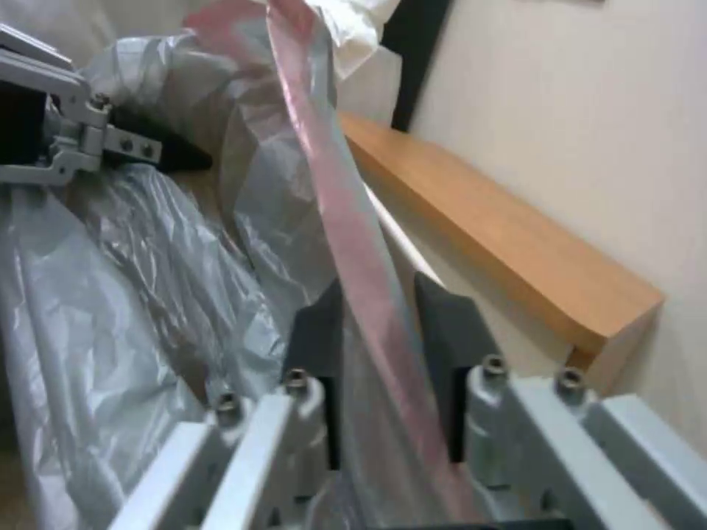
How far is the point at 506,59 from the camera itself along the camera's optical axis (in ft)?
2.005

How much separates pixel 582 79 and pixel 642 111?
3.43 inches

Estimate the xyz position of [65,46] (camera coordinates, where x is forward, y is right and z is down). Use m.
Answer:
(0.320, -0.261, -0.149)

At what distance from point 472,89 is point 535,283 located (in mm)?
478

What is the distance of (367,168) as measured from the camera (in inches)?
14.88

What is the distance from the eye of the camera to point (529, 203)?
590 millimetres

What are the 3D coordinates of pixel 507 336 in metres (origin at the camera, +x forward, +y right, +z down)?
(0.287, 0.124, 0.043)

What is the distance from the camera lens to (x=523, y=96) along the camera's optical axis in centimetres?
59.1

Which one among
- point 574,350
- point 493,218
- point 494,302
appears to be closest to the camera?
point 574,350

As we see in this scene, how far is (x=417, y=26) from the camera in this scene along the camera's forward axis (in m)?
0.671

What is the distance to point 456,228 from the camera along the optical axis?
299 mm

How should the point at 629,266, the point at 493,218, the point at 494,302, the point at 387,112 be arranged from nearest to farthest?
the point at 494,302, the point at 493,218, the point at 629,266, the point at 387,112

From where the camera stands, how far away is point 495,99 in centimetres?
62.7

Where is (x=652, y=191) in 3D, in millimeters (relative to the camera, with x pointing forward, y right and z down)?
(472, 399, -74)

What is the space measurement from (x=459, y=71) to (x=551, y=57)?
6.41 inches

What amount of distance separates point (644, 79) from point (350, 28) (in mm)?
411

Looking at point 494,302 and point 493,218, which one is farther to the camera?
point 493,218

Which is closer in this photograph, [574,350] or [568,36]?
[574,350]

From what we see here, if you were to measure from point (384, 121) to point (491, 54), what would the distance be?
8.25 inches

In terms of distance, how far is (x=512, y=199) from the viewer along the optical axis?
0.563 m

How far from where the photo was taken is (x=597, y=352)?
0.240 metres

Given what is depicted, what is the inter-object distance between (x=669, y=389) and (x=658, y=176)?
0.693 feet
